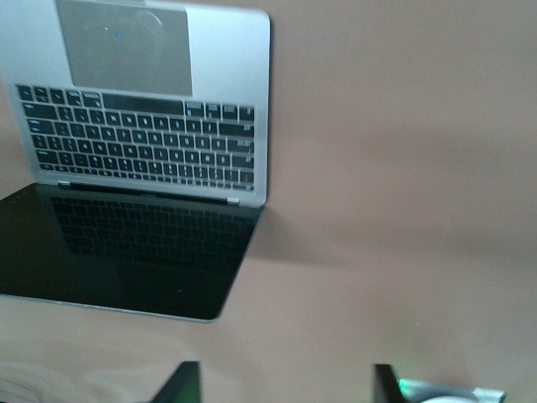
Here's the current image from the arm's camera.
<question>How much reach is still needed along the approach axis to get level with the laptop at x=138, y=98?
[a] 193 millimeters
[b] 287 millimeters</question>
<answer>b</answer>
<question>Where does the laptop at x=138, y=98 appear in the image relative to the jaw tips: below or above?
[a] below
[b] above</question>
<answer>b</answer>
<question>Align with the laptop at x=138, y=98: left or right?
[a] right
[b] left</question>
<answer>b</answer>
